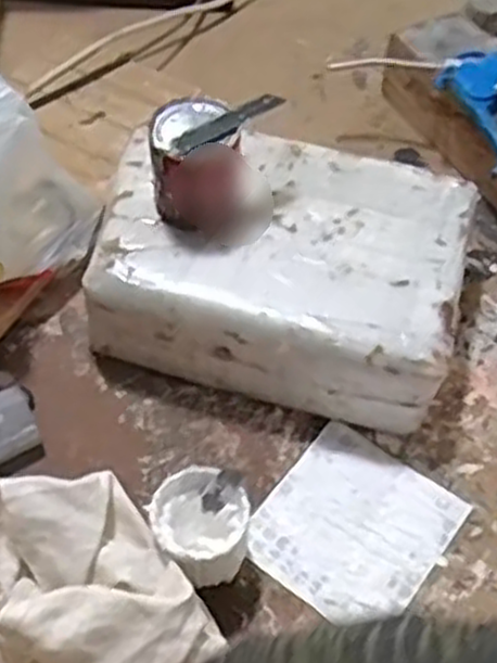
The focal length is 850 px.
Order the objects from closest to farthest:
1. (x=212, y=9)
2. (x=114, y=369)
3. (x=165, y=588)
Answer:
(x=165, y=588) < (x=114, y=369) < (x=212, y=9)

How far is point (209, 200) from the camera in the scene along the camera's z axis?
61.9cm

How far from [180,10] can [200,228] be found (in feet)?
1.26

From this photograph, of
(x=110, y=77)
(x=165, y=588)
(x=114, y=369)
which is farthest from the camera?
(x=110, y=77)

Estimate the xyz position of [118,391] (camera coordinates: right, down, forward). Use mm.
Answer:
(-102, 47, 665)

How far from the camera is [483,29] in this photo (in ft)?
2.80

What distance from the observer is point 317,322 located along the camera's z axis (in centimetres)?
59.3

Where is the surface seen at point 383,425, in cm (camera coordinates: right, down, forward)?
(9.9, 7.0, 63.7)

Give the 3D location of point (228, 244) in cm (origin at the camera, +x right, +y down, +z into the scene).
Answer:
(-1.5, -6.5, 63.8)

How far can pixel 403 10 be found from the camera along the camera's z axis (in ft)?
3.10

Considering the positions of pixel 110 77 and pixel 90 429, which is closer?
pixel 90 429

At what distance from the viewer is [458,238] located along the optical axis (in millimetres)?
642

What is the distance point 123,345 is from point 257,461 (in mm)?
137

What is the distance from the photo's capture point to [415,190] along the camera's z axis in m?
0.67

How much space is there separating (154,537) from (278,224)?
0.25 m

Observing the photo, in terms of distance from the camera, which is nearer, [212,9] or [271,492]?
[271,492]

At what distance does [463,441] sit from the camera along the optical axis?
65.3 centimetres

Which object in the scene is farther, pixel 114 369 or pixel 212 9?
pixel 212 9

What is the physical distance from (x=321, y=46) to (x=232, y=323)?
470mm

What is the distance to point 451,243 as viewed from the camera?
2.094 feet

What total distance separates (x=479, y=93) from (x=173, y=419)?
0.39 m

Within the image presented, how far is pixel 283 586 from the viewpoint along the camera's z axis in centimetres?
58.0

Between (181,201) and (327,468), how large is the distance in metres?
0.22
